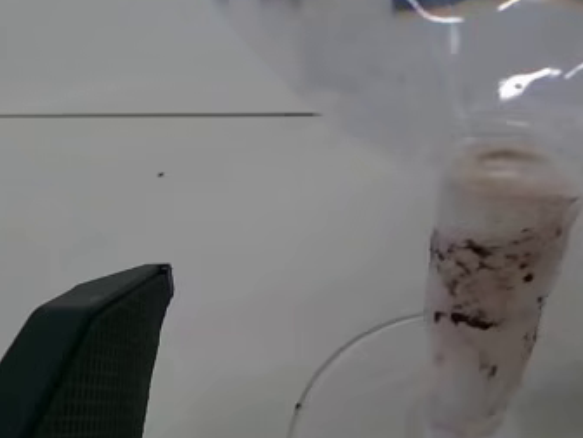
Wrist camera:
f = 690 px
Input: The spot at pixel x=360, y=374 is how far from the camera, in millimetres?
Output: 152mm
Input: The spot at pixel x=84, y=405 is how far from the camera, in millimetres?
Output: 70mm
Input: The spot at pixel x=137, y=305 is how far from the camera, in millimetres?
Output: 87mm
